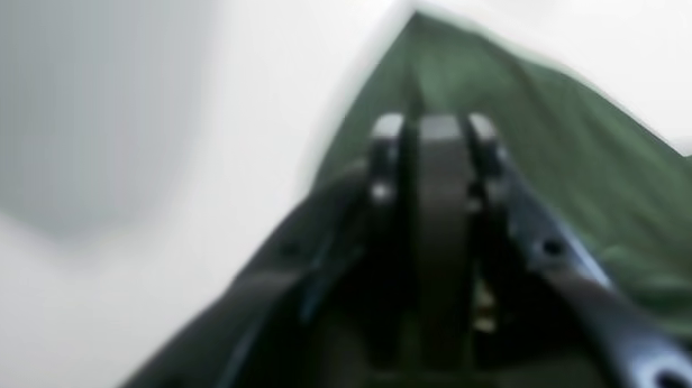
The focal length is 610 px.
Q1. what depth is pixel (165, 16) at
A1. 366 millimeters

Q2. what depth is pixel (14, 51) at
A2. 342 millimeters

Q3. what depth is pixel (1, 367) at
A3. 285 millimeters

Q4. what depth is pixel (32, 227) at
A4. 308 millimeters

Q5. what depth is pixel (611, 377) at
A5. 60 millimeters

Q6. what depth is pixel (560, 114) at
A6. 369 millimeters

